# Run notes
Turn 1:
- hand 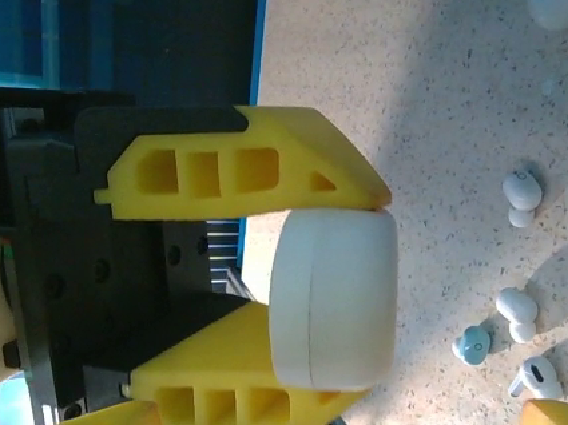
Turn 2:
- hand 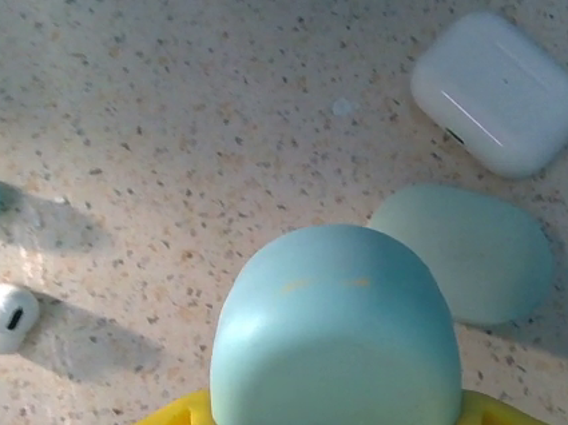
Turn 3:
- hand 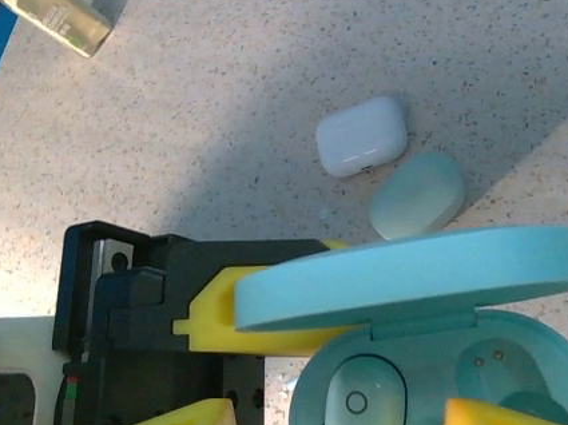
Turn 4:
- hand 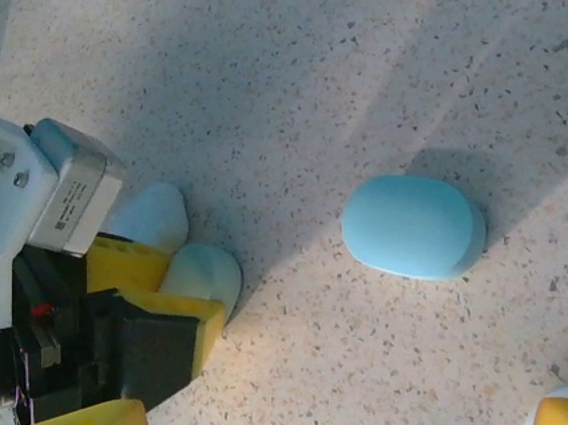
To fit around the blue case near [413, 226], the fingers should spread four centimetres.
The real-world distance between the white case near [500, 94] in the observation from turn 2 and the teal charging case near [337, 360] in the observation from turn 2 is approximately fourteen centimetres.
